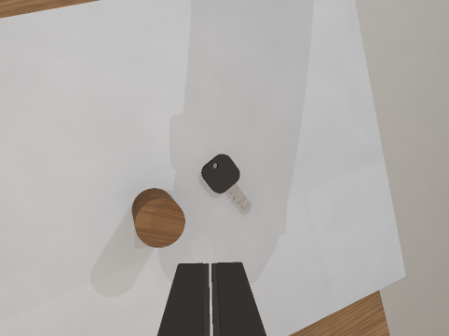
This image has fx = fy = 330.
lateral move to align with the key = 1.2cm right
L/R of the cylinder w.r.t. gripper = left
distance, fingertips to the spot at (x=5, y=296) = 17.4cm
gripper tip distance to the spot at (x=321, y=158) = 18.9cm
